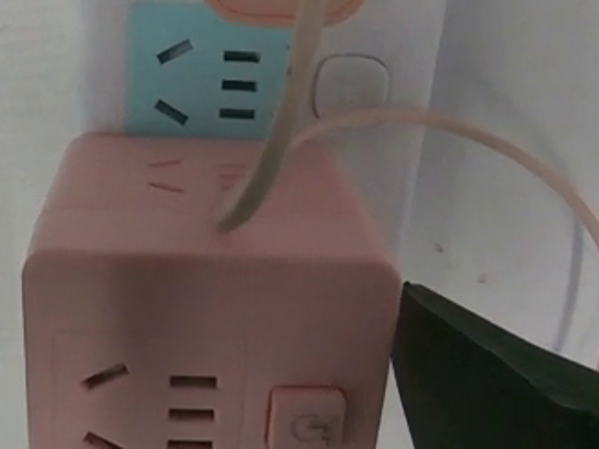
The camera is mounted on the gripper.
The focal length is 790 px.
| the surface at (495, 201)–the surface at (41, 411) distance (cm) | 13.8 |
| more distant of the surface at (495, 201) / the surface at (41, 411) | surface at (495, 201) |
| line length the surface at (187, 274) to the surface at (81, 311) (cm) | 1.8 |
